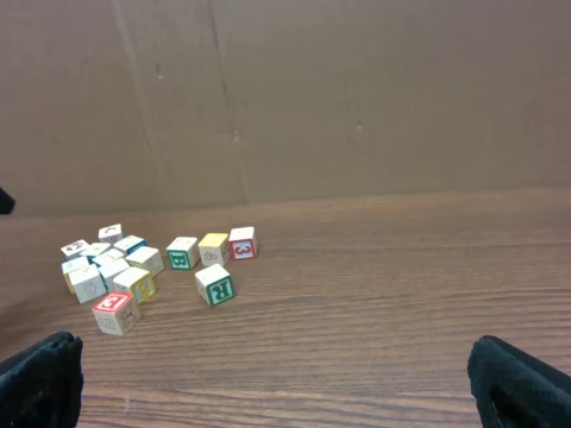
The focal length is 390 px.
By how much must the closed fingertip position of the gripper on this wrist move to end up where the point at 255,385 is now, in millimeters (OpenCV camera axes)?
(-24, 105, 219)

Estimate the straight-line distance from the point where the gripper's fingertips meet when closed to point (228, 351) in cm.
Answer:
27.9

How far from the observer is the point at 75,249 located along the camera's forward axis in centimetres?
51.5

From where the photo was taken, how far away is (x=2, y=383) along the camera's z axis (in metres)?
0.07

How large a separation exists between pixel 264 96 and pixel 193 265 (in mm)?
269

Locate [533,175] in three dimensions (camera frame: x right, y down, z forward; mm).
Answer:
(370, -58, 571)

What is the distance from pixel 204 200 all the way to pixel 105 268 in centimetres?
23.6

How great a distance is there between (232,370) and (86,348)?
159 millimetres

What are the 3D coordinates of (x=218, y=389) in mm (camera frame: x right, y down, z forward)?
(-55, 144, 316)

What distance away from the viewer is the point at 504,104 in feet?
1.75

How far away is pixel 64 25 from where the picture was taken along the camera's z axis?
0.57 metres

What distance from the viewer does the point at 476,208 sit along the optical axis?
0.54 meters

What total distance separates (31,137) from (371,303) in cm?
63.6

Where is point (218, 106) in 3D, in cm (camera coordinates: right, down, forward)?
(-10.3, -16.5, 59.0)

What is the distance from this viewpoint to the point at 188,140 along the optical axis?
0.62 m

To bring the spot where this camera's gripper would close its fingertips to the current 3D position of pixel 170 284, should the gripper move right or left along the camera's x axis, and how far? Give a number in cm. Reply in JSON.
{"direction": "left", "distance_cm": 13.7}

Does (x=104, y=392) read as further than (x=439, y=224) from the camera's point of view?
No

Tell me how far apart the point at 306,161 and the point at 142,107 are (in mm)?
272

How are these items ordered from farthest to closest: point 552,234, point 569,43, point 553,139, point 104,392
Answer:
1. point 553,139
2. point 569,43
3. point 552,234
4. point 104,392

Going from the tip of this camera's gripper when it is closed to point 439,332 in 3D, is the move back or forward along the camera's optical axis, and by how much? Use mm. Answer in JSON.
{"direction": "forward", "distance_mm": 244}

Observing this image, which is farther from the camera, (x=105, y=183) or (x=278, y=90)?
(x=105, y=183)

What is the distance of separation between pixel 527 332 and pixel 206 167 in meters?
0.49

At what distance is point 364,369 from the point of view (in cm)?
31.4

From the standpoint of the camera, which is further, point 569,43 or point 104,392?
point 569,43

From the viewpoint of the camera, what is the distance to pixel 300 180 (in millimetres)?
624

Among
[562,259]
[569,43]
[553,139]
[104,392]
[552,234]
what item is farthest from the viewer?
[553,139]

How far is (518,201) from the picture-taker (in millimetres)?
538
